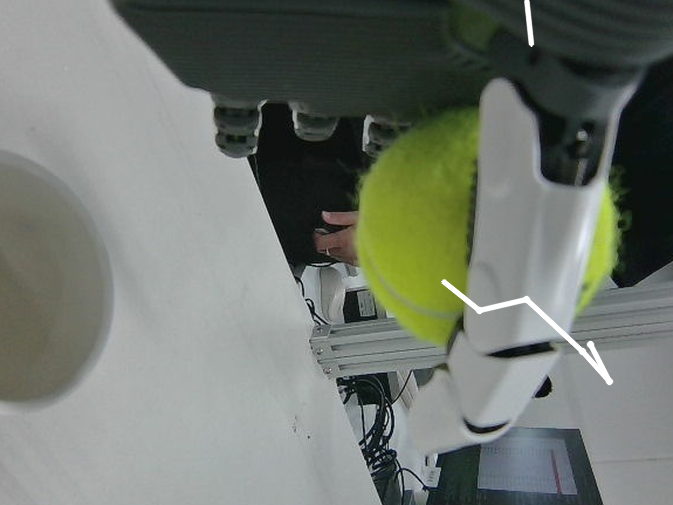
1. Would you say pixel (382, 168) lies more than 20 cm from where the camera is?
No.
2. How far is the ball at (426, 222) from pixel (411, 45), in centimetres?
3.5 cm or so.
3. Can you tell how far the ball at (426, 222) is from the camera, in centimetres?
About 10.5 cm from the camera.
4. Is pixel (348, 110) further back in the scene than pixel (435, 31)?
Yes.
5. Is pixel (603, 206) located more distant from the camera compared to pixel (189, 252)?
No.
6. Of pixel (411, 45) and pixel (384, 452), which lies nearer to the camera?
Pixel (411, 45) is nearer.
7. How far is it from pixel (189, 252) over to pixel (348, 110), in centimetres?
Looks like 39.4 cm.
